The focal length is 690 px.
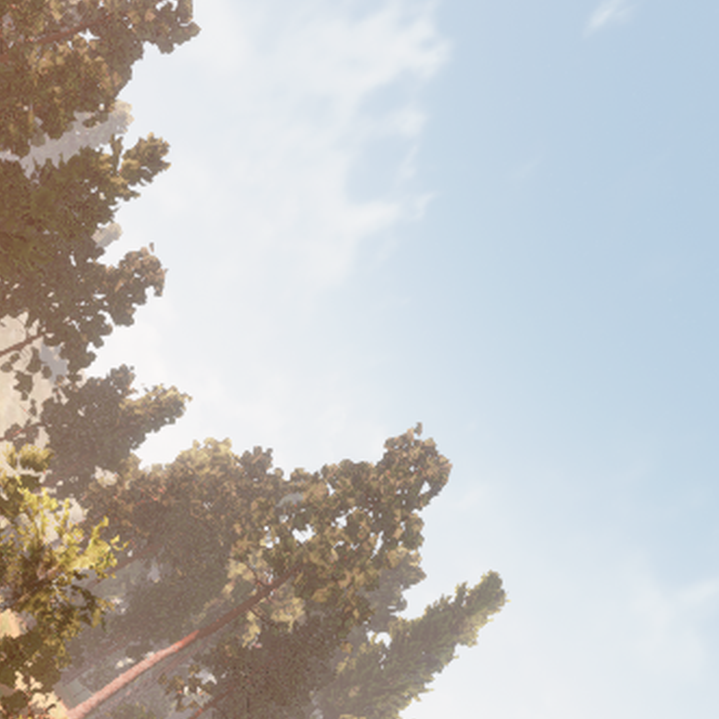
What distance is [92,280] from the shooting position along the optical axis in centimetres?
6878

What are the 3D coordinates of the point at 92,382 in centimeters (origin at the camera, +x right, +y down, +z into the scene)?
(-3090, 274, 7582)

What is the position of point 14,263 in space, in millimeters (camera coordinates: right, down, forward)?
(-31077, -8487, 59463)

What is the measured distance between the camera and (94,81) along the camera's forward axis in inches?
2277

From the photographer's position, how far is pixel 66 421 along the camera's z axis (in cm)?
7438

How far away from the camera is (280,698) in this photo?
7066cm

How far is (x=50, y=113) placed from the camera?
55264mm

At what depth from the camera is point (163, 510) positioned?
74853 millimetres

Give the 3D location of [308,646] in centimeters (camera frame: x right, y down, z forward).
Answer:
(-595, 3287, 7503)

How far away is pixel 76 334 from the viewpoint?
66780mm

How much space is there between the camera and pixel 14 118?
184 ft

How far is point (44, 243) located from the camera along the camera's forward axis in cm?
6090
